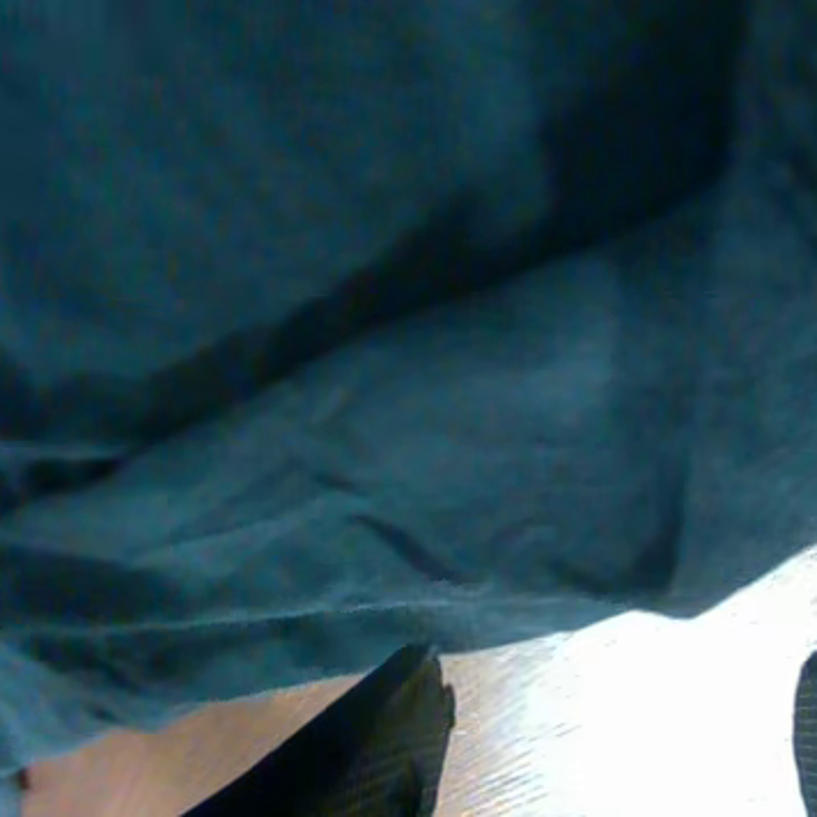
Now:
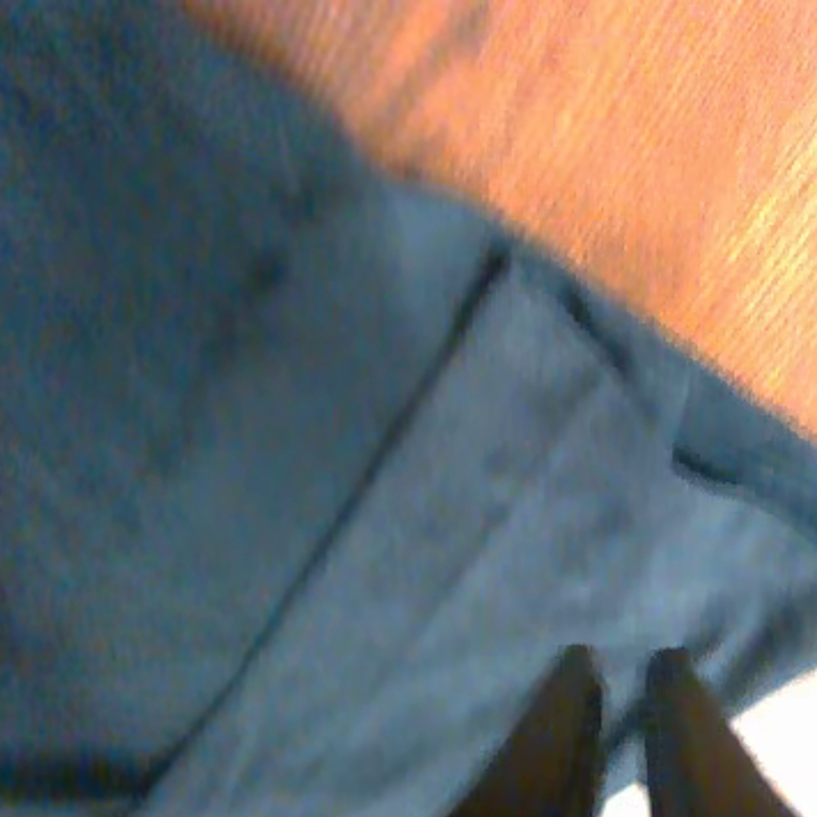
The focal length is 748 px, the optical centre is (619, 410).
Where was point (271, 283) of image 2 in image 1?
out of view
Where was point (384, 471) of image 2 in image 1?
out of view
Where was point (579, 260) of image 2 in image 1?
out of view
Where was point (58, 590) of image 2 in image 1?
out of view
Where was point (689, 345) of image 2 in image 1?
out of view
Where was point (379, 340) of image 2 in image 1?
out of view
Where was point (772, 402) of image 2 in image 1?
out of view
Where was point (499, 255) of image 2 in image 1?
out of view
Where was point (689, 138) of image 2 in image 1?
out of view
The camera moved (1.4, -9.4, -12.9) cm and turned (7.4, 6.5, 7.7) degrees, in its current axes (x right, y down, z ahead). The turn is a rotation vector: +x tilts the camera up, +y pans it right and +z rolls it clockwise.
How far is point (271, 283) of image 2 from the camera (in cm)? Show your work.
In image 1: out of view, so can't triangulate
Estimated depth ≈ 19.1 cm
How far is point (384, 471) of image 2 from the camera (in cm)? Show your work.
In image 1: out of view, so can't triangulate
Estimated depth ≈ 20.9 cm
